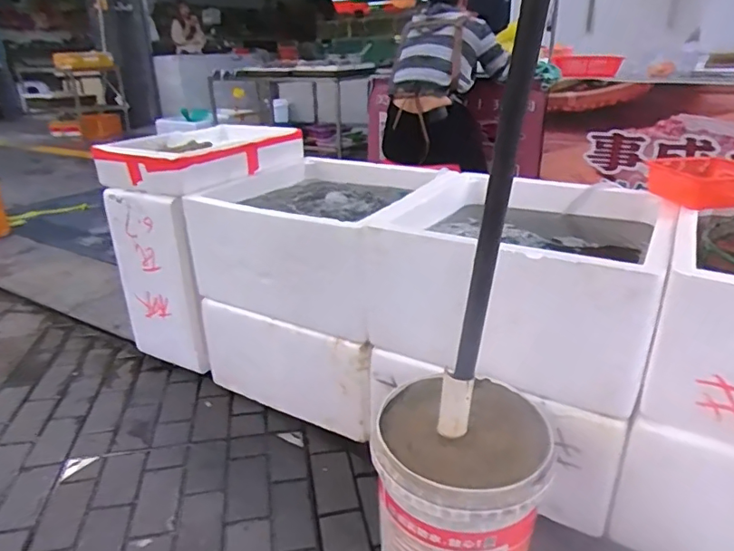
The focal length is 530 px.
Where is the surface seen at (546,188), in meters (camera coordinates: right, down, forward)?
(0.473, -0.227, 1.384)

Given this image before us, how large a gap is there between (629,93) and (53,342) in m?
2.74

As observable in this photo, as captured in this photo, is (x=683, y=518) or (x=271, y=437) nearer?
(x=683, y=518)

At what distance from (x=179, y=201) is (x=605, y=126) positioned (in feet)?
5.70

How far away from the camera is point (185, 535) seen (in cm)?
117.4

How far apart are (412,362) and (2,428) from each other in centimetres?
141.2

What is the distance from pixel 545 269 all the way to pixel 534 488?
37.0cm

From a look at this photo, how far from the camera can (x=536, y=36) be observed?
640 millimetres

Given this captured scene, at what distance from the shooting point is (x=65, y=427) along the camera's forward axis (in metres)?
1.66

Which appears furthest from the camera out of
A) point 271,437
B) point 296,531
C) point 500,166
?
point 271,437

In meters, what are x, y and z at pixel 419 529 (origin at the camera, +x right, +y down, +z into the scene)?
(0.088, 0.428, 0.888)

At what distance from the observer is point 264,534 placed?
3.814ft

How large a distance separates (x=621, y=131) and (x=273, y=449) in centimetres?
185.5

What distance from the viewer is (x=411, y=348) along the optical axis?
1.20 metres

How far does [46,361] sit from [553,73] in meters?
2.50

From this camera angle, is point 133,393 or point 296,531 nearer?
point 296,531

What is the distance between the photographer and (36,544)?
1.22 metres

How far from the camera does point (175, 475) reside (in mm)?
1382

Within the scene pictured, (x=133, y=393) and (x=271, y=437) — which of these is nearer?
(x=271, y=437)

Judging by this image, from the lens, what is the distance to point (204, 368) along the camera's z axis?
1785mm

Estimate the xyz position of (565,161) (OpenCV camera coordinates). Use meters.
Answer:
(0.876, -0.501, 2.319)

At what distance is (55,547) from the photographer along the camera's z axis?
1200mm

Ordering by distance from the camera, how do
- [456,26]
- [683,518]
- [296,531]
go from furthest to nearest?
1. [456,26]
2. [296,531]
3. [683,518]
